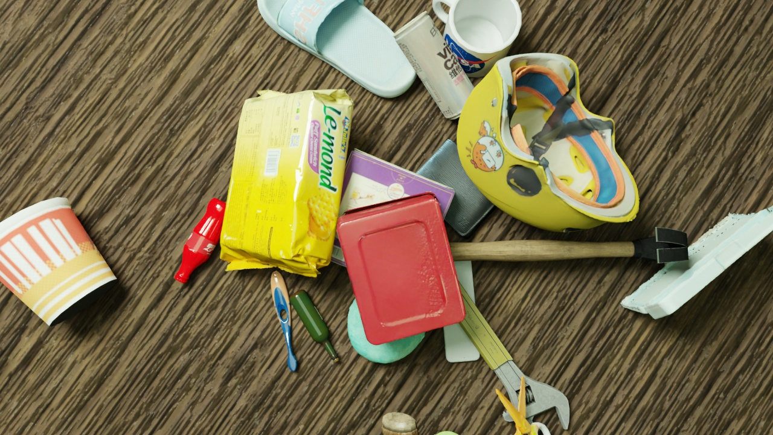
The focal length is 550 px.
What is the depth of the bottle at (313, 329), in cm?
73.5
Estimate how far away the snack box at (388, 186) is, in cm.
72.5
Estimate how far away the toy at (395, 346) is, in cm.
73.3
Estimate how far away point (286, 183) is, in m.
0.66
